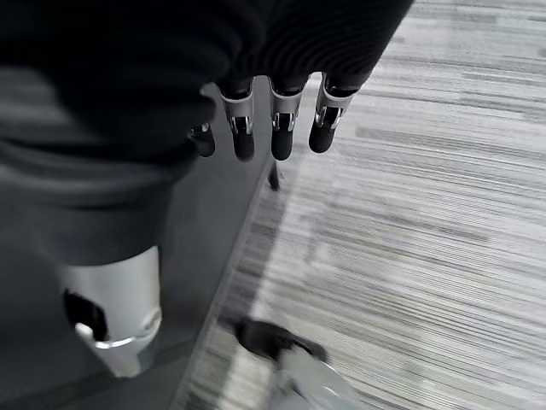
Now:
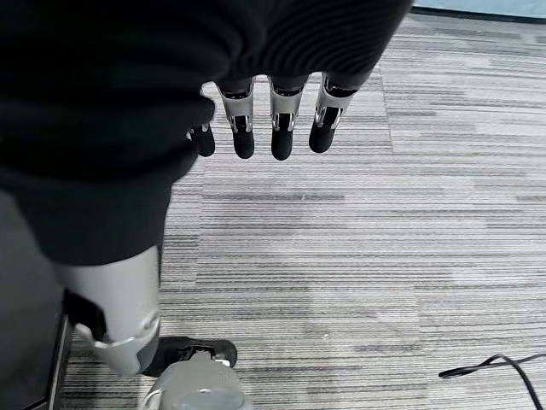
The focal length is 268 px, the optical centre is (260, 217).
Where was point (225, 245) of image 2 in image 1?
[339, 256]
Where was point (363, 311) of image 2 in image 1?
[478, 372]
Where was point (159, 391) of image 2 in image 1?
[292, 372]
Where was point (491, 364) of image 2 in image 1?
out of view
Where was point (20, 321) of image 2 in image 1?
[210, 277]
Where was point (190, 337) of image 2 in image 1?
[287, 329]
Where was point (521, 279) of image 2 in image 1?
out of view
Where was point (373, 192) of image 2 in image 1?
[524, 245]
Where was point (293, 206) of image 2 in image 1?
[421, 236]
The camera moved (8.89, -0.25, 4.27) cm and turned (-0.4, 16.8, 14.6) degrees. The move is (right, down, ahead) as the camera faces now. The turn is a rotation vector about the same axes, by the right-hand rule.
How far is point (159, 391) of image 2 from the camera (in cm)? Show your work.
Same point in image 1: (292, 372)
Lens distortion: small
Corrected for the turn = (292, 372) rotated by (0.4, -16.8, -14.6) degrees = (251, 365)
Parallax in x = 251 − 159 = 92 px
Pixels from centre = 251 − 260 = -9 px
Depth = (focal length × move right − pixels from centre × move ahead) / parallax = (268 × 8.89 − (-9) × 4.27) / 92 = (2382.52 − (-38.43)) / 92 = 2420.95 / 92 = 26.3 cm
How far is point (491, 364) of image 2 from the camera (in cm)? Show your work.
Same point in image 1: out of view, so can't triangulate
Estimated depth ≈ 53.7 cm
